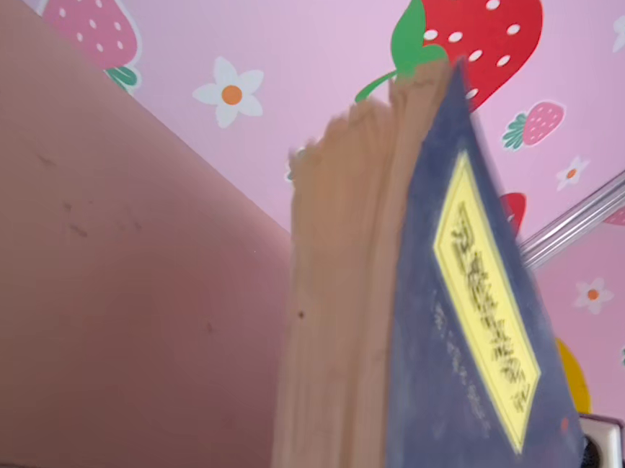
- So how far away from us is point [28, 423] in this picture?
[A] 11 centimetres
[B] 41 centimetres
[C] 6 centimetres
[D] 21 centimetres
- A
- For this image, determine the depth of point [278, 57].
[A] 18 centimetres
[B] 49 centimetres
[C] 29 centimetres
- B
- Seen from the camera, which is farther off, point [41, 158] or point [614, 298]?
[A] point [614, 298]
[B] point [41, 158]
- A
- Okay, how far behind point [18, 428] does point [40, 258] sit?
[A] 4 centimetres
[B] 2 centimetres
- A
- Is point [440, 75] more distant from the camera than 15 centimetres?
[A] Yes
[B] No
- B
